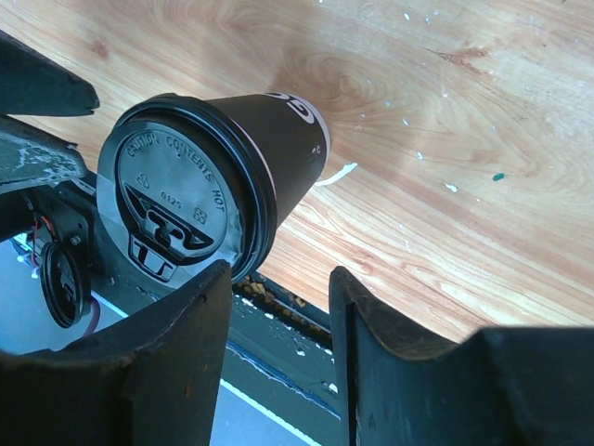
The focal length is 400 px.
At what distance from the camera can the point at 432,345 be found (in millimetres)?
71

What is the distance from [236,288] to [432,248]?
18.1cm

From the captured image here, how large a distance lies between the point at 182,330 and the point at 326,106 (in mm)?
190

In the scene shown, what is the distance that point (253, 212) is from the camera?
15.8cm

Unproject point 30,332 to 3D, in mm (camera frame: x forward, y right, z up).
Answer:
(589, -399, -163)

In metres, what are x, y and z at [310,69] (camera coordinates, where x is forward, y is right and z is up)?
(0.239, 0.008, 0.092)

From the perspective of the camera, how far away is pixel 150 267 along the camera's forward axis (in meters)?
0.187

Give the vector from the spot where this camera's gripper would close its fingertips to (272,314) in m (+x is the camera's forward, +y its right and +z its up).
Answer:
(0.198, -0.015, -0.062)

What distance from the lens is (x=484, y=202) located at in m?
0.227

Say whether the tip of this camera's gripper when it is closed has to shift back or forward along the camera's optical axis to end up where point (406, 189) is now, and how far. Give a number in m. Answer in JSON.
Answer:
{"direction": "forward", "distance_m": 0.095}

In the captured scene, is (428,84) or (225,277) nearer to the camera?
(225,277)

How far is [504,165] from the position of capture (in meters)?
0.214

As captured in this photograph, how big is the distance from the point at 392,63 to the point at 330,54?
0.036 metres

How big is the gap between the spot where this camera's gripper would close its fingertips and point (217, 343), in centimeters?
3.9

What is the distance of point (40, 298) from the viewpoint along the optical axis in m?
0.526

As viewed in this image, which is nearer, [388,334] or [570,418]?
[570,418]

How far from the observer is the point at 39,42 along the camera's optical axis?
0.330 meters

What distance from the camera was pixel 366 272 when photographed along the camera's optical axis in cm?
28.3

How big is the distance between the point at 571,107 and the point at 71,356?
22.5 centimetres

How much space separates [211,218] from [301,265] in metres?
0.150

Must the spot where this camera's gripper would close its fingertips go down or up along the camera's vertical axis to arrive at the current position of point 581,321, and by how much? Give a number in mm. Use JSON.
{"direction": "down", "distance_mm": 40}

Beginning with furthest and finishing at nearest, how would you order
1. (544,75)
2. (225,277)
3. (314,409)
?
(314,409), (544,75), (225,277)

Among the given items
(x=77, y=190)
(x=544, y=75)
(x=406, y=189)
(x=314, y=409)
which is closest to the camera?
(x=544, y=75)

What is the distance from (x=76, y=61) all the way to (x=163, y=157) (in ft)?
0.749

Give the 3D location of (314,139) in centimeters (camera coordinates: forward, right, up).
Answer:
(22.3, 1.0, 4.6)

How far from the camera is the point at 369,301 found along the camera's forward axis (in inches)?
4.02
